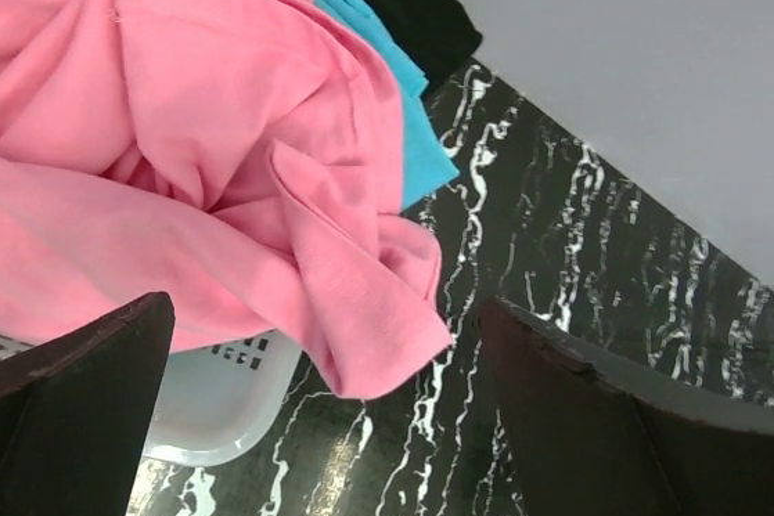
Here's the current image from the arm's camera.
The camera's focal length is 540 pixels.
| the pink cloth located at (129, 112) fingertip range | 0.13 m |
